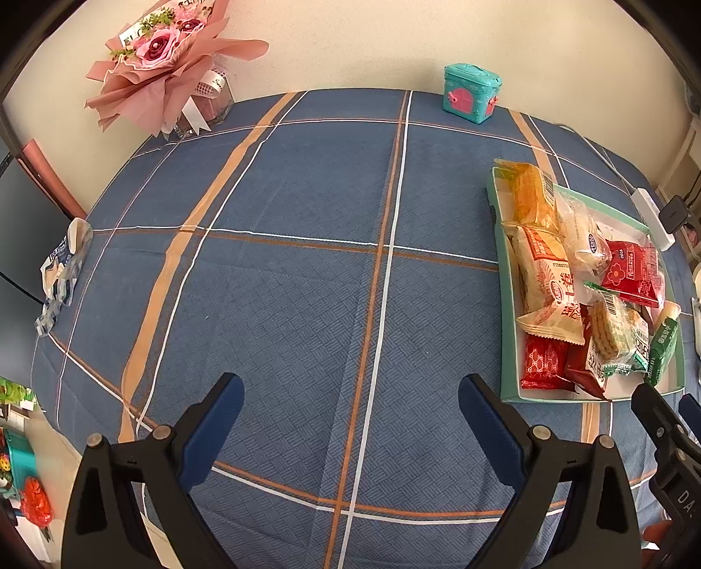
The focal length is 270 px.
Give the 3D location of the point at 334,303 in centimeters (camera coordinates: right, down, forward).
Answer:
(-1.1, 0.2, 21.5)

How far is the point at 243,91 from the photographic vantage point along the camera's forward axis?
0.417m

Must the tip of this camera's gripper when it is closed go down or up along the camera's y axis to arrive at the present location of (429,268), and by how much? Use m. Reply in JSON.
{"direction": "up", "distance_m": 0.062}

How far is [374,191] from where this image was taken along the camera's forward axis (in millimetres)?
264

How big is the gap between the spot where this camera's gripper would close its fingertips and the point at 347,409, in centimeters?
6.4

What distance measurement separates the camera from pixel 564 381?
0.152m

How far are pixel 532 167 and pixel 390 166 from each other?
0.158 metres

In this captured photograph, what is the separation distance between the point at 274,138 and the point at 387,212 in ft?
0.743

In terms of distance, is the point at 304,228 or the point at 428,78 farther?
the point at 428,78

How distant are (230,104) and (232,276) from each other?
1.525ft

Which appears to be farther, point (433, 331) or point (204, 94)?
point (204, 94)

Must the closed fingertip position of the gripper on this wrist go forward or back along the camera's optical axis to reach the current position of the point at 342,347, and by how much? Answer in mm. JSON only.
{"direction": "forward", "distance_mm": 69}

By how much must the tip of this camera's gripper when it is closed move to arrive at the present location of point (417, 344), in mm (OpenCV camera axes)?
(51, -2, 65)

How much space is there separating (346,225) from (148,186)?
0.380 m

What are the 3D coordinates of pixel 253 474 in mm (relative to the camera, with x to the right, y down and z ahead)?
(-71, 129, 160)

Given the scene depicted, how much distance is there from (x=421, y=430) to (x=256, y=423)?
12.0 cm

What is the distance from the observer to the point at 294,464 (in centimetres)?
16.3

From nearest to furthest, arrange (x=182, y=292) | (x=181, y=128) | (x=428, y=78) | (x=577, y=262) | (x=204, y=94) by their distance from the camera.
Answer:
(x=577, y=262) → (x=182, y=292) → (x=204, y=94) → (x=428, y=78) → (x=181, y=128)

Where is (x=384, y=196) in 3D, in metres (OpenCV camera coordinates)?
(0.036, -0.106, 0.260)

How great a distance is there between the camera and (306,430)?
0.174m

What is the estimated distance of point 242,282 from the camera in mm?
232

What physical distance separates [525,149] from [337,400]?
40.7 cm

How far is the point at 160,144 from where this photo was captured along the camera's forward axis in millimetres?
415

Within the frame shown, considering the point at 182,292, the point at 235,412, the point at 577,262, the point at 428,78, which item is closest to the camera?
the point at 235,412

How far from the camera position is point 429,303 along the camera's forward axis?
0.683ft

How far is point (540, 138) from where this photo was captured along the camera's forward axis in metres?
0.298

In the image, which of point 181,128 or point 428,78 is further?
point 181,128
